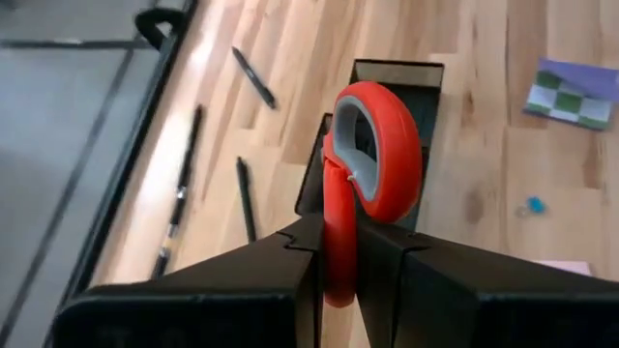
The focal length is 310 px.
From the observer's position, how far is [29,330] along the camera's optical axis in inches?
58.35

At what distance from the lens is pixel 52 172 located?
1.78 meters

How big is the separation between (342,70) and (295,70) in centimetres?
7.0

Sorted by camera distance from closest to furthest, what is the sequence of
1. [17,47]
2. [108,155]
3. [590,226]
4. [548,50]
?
[590,226] → [548,50] → [108,155] → [17,47]

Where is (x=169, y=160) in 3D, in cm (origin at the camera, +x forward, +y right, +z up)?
(45.9, -20.8, 2.3)

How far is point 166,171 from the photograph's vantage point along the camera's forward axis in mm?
454

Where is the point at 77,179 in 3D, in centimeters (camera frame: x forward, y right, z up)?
(171.0, -128.8, -1.5)

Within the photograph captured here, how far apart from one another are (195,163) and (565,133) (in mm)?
452

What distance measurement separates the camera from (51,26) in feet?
7.26

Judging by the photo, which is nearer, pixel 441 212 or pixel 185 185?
pixel 441 212

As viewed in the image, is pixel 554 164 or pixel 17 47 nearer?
pixel 554 164

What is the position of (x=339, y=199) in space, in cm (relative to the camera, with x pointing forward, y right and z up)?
(9.7, 0.9, -0.7)

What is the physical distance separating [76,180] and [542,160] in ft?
6.78

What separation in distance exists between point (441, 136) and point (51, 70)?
2.62 metres

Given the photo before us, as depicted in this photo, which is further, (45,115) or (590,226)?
(45,115)

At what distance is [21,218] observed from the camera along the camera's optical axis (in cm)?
172.5

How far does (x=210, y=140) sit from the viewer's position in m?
0.45

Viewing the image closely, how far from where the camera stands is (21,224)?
67.42 inches

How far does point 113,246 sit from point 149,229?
6.0 centimetres

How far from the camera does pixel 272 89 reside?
0.45m

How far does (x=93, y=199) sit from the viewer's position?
5.370 ft

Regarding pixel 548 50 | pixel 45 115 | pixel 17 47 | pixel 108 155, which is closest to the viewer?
pixel 548 50

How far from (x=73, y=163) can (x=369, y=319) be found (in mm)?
2158
